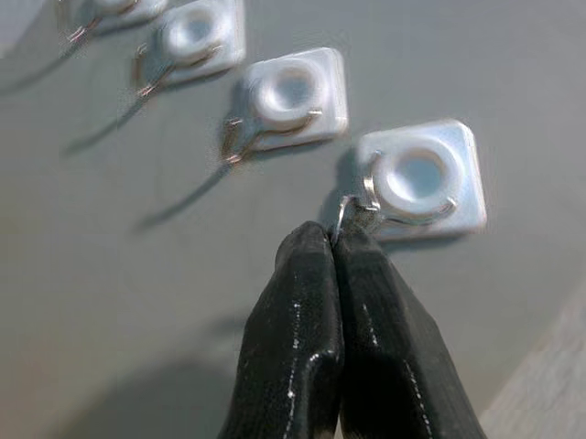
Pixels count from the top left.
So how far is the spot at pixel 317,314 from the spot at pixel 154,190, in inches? Around 5 in
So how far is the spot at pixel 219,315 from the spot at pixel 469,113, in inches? Around 5 in
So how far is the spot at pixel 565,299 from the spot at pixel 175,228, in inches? Around 6 in
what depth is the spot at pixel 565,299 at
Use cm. Around 12 cm
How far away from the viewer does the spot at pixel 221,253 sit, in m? Around 0.15 m
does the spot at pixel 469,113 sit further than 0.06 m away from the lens Yes
